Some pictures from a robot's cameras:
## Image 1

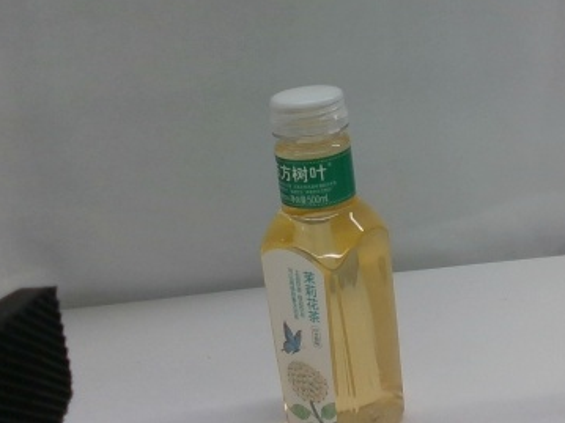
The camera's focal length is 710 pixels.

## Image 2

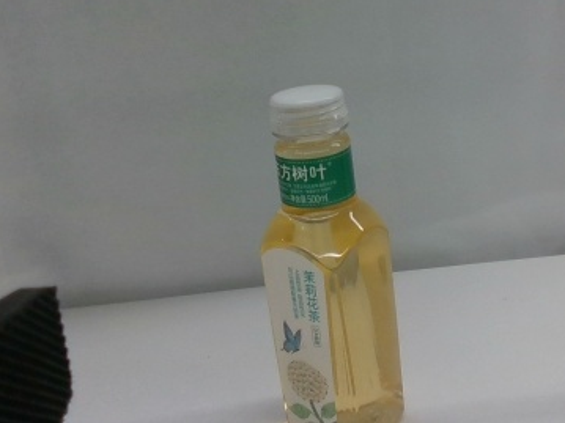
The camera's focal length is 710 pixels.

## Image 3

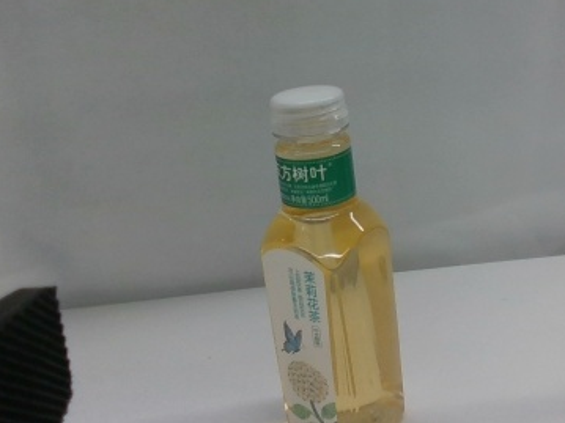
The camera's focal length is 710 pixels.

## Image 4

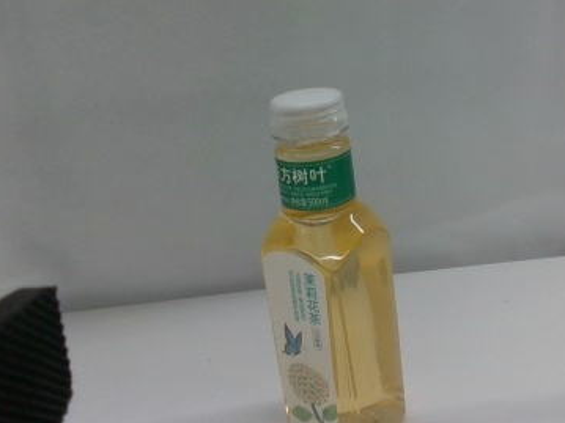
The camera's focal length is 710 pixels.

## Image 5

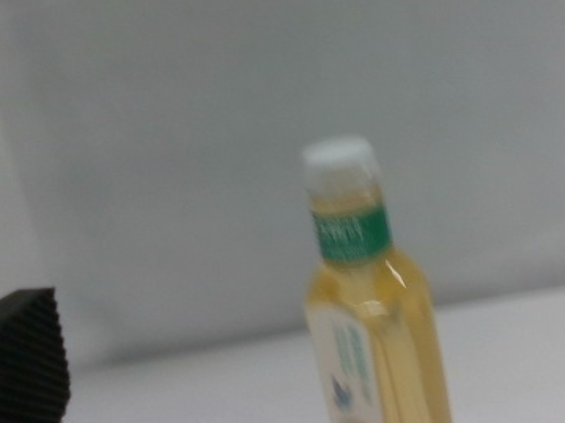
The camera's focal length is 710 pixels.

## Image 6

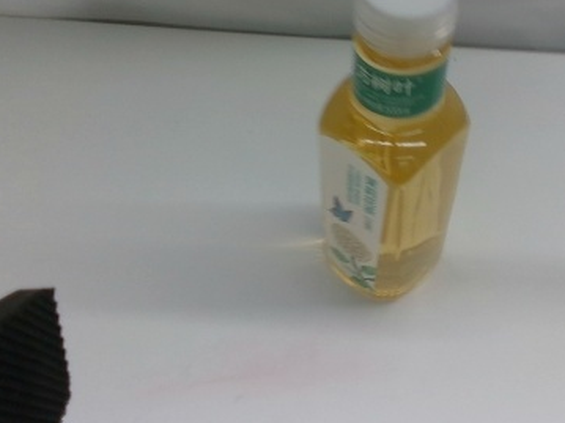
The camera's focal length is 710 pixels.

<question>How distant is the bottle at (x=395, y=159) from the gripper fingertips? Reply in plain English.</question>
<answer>The gap from the gripper tips to the bottle at (x=395, y=159) is around 0.189 m.</answer>
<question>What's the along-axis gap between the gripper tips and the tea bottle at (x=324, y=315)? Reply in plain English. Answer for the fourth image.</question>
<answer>The forward distance from the fingertips along the tool axis to the tea bottle at (x=324, y=315) is 0.208 m.</answer>
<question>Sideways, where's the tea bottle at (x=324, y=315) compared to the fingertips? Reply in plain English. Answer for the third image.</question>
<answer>In the left-right direction, the tea bottle at (x=324, y=315) is displaced from the claw by 0.011 m to the left.</answer>
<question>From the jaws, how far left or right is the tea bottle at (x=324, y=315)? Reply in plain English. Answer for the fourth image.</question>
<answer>I need to move sideways to line up with the tea bottle at (x=324, y=315), and the move is 0.011 m to the left.</answer>
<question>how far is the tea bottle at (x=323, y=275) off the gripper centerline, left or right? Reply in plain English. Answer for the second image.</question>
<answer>Measured left/right from the fingertips, the tea bottle at (x=323, y=275) sits 0.012 m to the left.</answer>
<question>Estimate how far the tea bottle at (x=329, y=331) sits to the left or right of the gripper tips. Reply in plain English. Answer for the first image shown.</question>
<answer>The left-right offset of the tea bottle at (x=329, y=331) with respect to the end effector is 0.009 m to the left.</answer>
